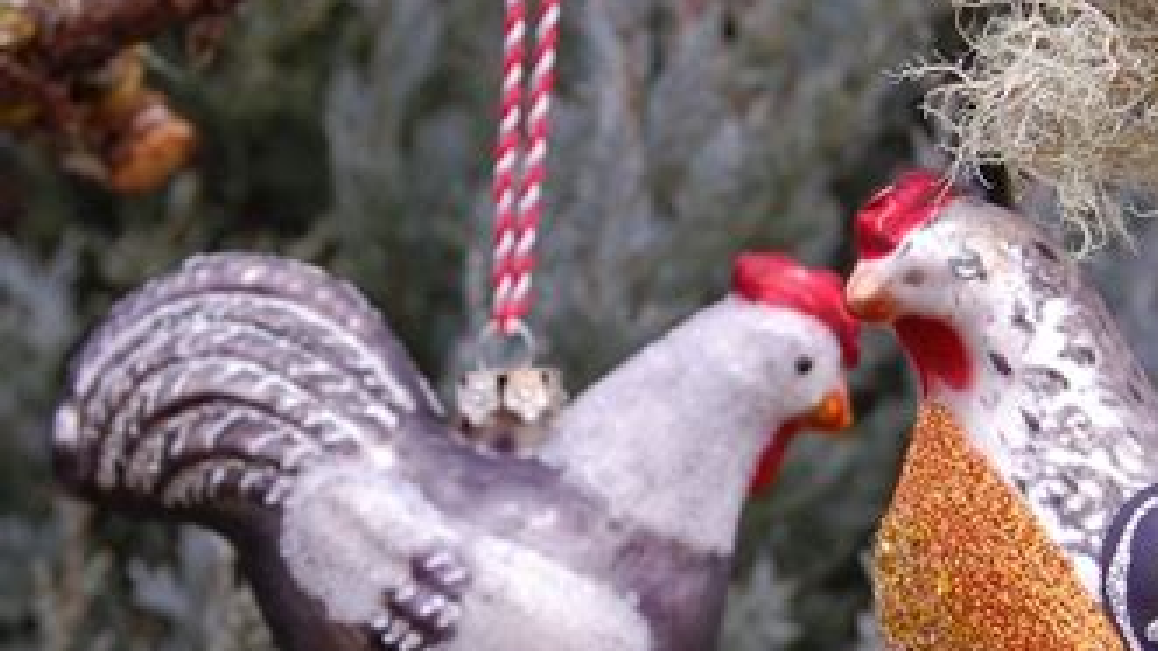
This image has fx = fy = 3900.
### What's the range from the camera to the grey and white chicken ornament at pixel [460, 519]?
That's 16.8 inches.

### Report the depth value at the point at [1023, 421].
Roughly 14.9 inches from the viewpoint.

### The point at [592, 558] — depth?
Its depth is about 16.8 inches.

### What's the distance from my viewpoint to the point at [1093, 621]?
Depth: 14.5 inches.

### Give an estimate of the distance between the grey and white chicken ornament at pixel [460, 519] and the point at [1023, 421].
I get 3.0 inches.

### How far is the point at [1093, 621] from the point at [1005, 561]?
I'd say 0.4 inches.

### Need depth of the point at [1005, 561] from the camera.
Depth: 14.7 inches.

